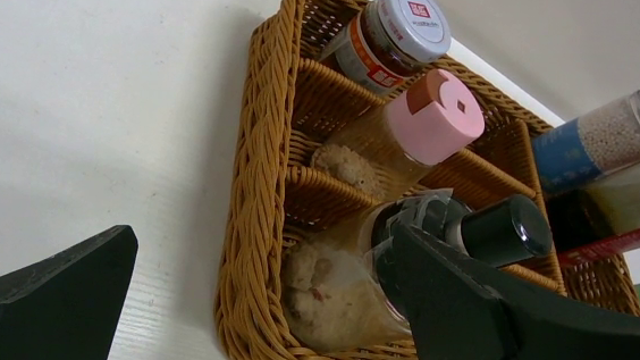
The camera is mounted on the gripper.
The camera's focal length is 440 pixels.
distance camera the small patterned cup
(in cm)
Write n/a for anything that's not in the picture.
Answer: n/a
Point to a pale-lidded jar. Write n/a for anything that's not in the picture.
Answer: <404, 22>
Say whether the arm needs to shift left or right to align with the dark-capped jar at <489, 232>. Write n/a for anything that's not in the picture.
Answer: Right.
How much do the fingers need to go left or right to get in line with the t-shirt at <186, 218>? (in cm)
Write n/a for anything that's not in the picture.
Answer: n/a
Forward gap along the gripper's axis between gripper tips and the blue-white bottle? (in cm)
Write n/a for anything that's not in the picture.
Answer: 18.5 centimeters.
